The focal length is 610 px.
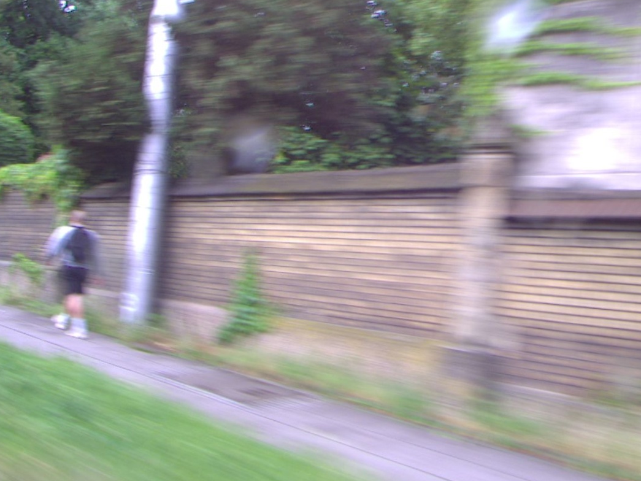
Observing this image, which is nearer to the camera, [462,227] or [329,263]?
[462,227]

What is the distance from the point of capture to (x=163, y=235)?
10.2 meters

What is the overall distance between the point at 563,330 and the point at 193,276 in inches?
233

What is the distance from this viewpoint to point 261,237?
8.56 metres

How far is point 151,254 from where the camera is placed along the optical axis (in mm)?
9786

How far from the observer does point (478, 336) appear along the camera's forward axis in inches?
228

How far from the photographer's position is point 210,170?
935cm

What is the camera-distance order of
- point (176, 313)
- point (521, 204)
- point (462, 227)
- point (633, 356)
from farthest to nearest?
1. point (176, 313)
2. point (462, 227)
3. point (521, 204)
4. point (633, 356)

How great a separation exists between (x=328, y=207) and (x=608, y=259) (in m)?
3.61

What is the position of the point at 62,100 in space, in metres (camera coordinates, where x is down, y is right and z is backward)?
(-2.11, -4.00, -10.72)

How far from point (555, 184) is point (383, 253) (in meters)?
2.07

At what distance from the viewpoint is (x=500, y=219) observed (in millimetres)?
5925

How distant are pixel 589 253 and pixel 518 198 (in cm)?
100

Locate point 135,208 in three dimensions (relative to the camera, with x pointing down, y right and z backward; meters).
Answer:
(-0.49, -3.01, -10.84)

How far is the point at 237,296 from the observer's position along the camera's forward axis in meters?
8.65

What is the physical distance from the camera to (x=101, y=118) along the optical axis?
952 cm

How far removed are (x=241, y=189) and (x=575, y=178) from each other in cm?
473

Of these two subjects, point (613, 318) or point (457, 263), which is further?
point (457, 263)

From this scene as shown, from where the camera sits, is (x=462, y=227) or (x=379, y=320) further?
(x=379, y=320)

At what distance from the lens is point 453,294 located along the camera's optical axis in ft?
20.6

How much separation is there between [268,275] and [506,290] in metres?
3.60

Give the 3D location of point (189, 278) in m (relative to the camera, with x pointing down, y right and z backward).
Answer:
(0.57, -1.94, -9.64)

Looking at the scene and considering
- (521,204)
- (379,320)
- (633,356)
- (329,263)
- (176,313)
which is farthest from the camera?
(176,313)
